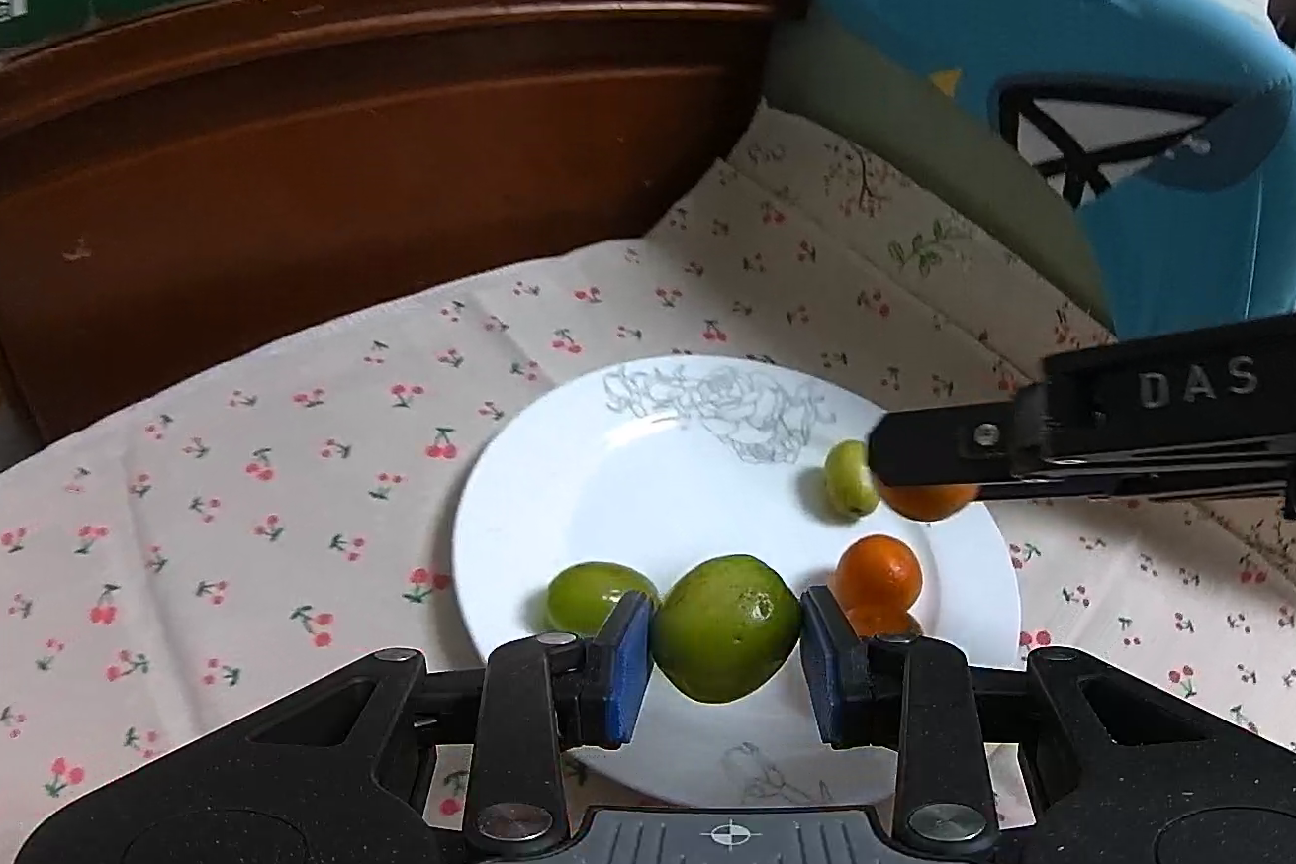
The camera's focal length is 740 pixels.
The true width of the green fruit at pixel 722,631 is 3.0 cm.
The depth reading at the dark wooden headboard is 25.4 cm.
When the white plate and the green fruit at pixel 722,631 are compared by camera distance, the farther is the white plate.
